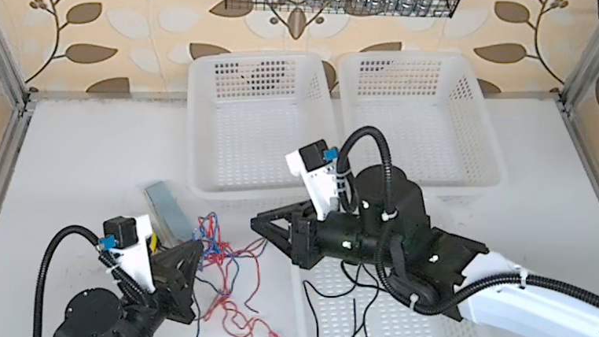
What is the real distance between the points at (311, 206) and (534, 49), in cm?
74.0
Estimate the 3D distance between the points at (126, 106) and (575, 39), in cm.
91.8
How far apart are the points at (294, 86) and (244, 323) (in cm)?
52.0
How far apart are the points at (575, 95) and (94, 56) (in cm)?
100.8
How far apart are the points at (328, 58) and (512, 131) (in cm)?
40.5
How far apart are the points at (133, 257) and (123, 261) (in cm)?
1.2
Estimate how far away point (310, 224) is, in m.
0.677
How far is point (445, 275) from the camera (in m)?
0.591
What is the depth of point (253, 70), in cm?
116.4
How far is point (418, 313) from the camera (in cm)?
60.0
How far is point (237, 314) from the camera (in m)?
0.867
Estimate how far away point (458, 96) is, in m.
1.141
